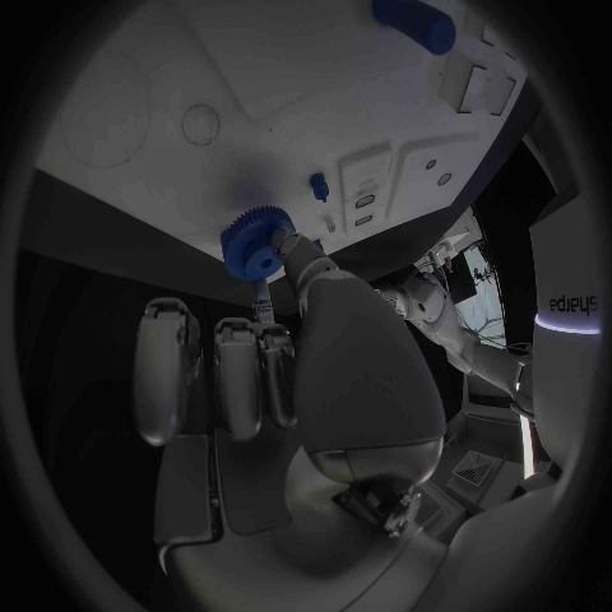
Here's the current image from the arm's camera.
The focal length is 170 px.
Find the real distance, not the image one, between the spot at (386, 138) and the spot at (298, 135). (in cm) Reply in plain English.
Measured in 3D, the distance from the spot at (386, 138) to the spot at (298, 135) is 8.1 centimetres.
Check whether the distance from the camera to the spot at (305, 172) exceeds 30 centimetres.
Nope
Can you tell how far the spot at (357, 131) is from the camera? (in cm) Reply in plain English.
Relative to the camera, the spot at (357, 131) sits at a depth of 10.7 centimetres.
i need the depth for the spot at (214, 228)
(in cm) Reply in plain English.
The spot at (214, 228) lies at roughly 15.5 centimetres from the camera.
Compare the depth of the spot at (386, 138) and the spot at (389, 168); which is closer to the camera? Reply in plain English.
Comparing the spot at (386, 138) with the spot at (389, 168), the nearer to the camera is the spot at (386, 138).
